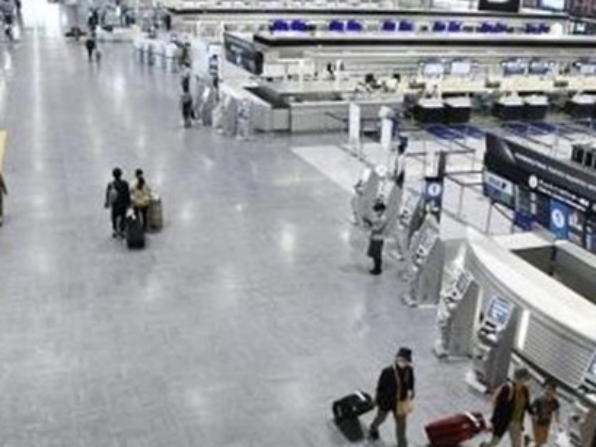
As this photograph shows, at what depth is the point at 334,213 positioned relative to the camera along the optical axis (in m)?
13.8

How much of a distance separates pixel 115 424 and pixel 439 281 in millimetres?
4887

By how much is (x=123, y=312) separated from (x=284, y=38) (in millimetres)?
11793

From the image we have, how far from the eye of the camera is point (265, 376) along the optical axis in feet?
27.4

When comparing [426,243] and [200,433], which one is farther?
[426,243]

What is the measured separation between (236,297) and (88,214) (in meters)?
4.57

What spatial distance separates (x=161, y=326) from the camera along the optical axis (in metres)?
9.44

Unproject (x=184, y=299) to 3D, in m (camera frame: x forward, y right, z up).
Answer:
(10.25, -1.59, -1.06)

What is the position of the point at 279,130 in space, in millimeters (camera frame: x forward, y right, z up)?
(20304, -526, 2564)

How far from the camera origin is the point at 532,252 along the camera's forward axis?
10.1m

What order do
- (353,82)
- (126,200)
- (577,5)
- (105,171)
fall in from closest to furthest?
(126,200)
(105,171)
(353,82)
(577,5)

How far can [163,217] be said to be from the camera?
13.4 meters

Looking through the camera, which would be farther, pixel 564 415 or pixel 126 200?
pixel 126 200

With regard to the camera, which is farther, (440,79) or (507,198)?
(440,79)

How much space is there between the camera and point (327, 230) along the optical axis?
509 inches

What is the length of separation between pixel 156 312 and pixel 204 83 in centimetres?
1380

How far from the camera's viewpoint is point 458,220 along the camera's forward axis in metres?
13.3

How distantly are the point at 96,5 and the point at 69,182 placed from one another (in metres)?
37.4

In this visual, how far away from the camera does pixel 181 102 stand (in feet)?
71.6

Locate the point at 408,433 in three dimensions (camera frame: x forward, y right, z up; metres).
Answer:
(7.51, 1.13, -2.15)

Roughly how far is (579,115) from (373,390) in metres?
18.1

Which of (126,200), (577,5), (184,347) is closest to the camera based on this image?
(184,347)

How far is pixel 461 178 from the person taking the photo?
16.0 metres
